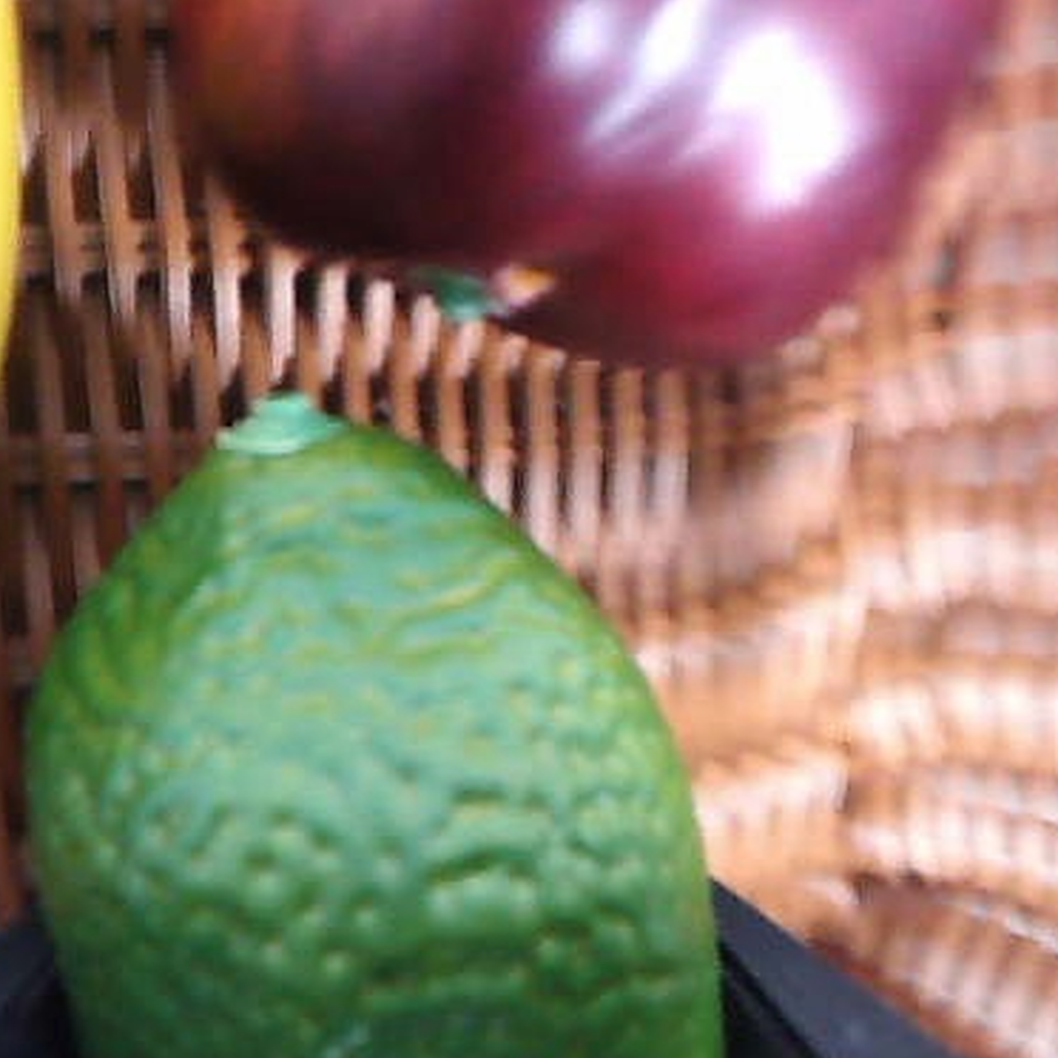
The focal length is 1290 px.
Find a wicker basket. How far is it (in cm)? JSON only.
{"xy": [937, 570], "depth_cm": 15.2}
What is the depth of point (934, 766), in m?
0.156
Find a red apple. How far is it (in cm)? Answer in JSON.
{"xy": [641, 123], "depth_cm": 9.2}
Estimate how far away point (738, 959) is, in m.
0.099
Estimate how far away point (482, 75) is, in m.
0.090
